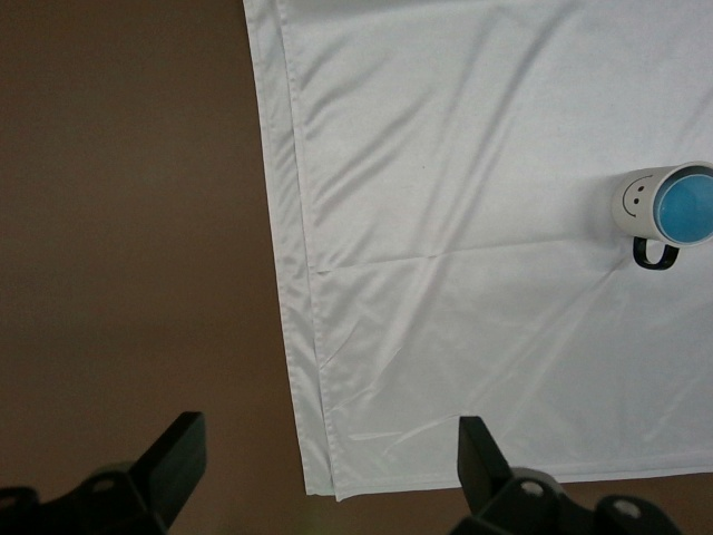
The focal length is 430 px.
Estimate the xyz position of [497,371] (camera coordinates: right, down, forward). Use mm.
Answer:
(192, 139, 603)

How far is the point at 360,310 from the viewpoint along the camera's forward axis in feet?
1.921

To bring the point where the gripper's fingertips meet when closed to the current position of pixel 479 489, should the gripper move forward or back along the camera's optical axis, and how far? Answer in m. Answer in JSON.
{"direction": "back", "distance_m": 0.040}

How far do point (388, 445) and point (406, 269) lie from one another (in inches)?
10.25

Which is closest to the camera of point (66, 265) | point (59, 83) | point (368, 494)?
point (59, 83)

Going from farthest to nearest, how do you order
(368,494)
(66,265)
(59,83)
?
(368,494) → (66,265) → (59,83)

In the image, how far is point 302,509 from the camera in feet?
2.116

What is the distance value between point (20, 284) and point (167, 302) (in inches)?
7.81

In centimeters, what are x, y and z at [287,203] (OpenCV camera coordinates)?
(-9.3, -8.9, 55.9)

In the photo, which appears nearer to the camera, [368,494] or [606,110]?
[606,110]

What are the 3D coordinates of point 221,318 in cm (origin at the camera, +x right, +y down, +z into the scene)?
(-18.9, 6.2, 58.8)

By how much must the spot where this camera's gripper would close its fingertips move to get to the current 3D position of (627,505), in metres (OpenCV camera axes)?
(0.070, -0.010, -0.069)

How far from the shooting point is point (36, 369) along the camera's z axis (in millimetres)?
599

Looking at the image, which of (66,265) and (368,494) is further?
(368,494)

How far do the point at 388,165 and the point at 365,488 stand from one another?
46.6 centimetres

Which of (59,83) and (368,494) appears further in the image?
(368,494)

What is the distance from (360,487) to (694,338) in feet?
1.702

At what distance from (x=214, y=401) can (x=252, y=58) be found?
46.0 centimetres

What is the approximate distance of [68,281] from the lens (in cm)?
57.7

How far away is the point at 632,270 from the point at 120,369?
0.715m

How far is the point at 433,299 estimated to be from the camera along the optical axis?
0.583 meters

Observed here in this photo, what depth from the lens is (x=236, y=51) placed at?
0.525 m

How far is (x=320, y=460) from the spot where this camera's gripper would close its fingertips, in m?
0.514

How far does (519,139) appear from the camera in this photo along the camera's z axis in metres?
0.544

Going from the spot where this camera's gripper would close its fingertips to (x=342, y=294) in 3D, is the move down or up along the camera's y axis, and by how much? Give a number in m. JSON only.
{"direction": "up", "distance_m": 0.032}

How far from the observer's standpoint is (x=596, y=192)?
0.556m

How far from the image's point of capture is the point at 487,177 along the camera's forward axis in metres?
0.552
